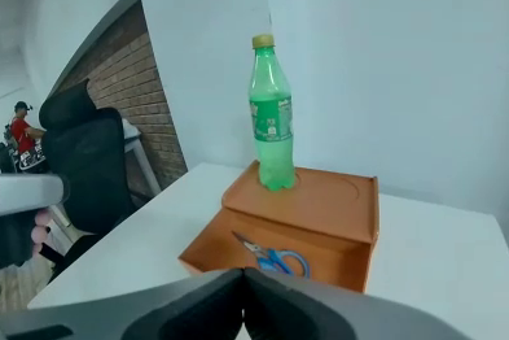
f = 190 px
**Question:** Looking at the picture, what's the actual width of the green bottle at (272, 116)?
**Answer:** My estimate is 5.8 cm.

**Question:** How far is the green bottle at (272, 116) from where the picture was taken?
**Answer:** 25.6 cm.

